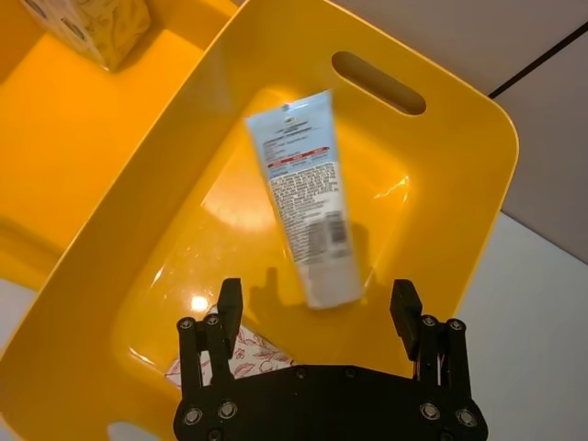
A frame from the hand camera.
pixel of the deep yellow handled bin ... x=183, y=210
closer: the surface at x=158, y=336 or the surface at x=432, y=403 ... surface at x=432, y=403
viewer distance to the surface at x=540, y=406 (cm) ... 35
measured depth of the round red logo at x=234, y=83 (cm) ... Round red logo not found
